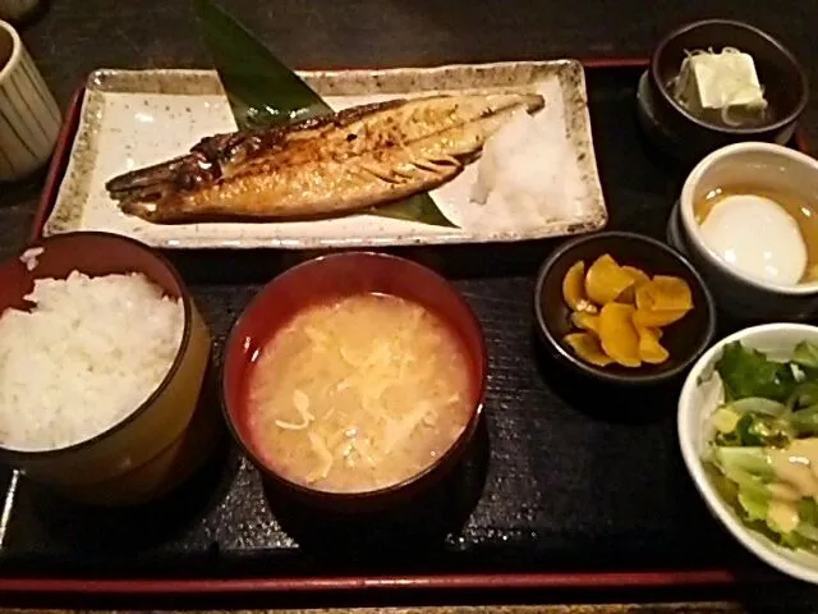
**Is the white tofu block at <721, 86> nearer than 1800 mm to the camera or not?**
Yes.

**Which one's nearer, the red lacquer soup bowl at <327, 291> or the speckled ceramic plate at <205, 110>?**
Should be the red lacquer soup bowl.

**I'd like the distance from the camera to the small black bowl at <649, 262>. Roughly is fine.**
About 71 cm.

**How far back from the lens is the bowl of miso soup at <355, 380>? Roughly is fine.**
67 cm from the camera.

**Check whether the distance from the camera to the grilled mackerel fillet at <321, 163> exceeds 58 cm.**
Yes.

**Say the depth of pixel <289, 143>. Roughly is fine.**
It's roughly 77 cm from the lens.

